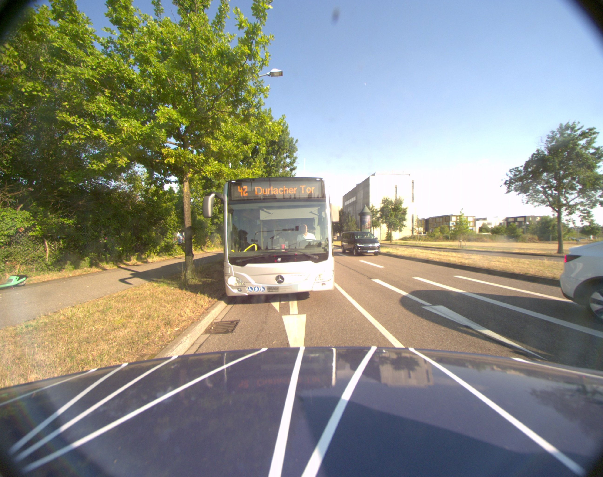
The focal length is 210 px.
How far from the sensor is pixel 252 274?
449 centimetres

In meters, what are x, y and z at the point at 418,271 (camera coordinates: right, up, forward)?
(5.20, -1.39, 9.47)

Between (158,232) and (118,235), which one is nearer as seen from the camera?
(118,235)

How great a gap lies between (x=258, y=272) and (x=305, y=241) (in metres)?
1.72

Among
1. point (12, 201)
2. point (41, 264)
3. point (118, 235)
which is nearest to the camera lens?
point (12, 201)

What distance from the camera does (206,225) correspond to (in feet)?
13.4

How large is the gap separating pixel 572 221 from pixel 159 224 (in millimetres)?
33993

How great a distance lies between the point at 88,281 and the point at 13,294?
71.0 inches

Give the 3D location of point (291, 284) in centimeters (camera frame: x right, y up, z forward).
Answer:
(-24, -93, 455)

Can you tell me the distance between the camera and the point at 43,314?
14.3ft

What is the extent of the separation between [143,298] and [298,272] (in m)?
4.17

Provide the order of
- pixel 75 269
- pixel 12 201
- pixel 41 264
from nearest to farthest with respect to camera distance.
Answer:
pixel 12 201
pixel 41 264
pixel 75 269

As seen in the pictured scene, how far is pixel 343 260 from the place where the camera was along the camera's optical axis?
14.2 m

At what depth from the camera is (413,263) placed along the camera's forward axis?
1240 cm

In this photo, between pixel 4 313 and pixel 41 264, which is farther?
pixel 41 264

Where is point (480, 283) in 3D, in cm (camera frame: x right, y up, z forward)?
(583, -139, 696)

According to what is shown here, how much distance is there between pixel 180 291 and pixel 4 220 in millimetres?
5481

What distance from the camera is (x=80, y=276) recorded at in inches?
311

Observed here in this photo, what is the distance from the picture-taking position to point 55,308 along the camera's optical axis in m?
4.66

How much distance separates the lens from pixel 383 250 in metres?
20.5

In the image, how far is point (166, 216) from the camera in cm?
1212

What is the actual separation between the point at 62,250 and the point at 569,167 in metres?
31.0

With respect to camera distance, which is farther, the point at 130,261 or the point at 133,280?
the point at 130,261
